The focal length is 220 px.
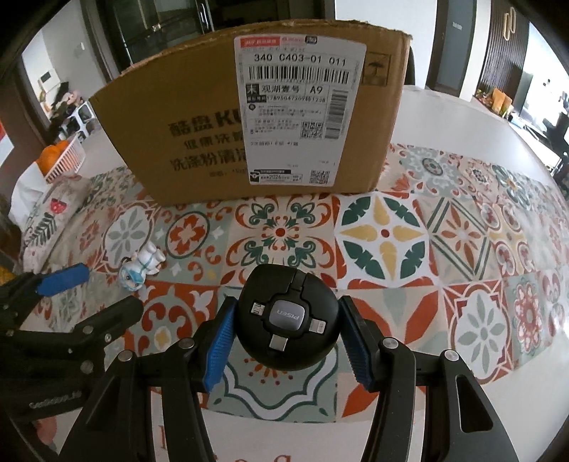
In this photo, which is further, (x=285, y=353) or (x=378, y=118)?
(x=378, y=118)

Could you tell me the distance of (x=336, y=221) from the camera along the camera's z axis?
18.9 centimetres

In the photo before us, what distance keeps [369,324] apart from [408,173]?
0.654ft

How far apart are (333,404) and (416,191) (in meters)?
0.214

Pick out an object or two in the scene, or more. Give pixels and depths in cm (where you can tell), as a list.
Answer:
- white table (445, 121): 28.3 cm
- round black cable-adapter puck (288, 318)
- tiled-pattern mat (384, 235): 17.9 cm

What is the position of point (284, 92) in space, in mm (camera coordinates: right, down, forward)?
(-2, -94, 112)

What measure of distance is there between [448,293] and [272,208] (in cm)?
17.8

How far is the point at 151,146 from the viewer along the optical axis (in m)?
0.143

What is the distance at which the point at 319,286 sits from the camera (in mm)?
108

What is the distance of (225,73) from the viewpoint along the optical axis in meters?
0.098

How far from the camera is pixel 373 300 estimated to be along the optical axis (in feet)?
0.500

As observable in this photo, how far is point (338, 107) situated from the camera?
120 millimetres

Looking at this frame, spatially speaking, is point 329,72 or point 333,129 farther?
point 333,129

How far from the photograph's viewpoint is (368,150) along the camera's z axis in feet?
0.495

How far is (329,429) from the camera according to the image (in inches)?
4.28

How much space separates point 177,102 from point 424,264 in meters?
0.228

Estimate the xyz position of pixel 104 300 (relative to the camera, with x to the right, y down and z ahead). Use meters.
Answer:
(-0.197, 0.059, 0.168)

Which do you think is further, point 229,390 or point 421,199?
point 421,199
